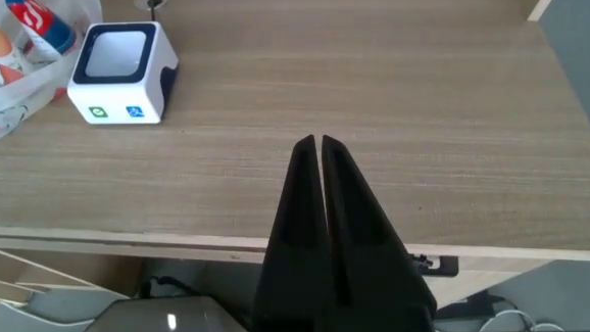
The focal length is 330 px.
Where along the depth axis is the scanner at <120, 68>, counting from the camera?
389 mm
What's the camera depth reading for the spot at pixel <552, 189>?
353 mm
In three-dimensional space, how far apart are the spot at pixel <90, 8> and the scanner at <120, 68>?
178 mm
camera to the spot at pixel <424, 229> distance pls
334 mm
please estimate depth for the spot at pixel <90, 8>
482 mm
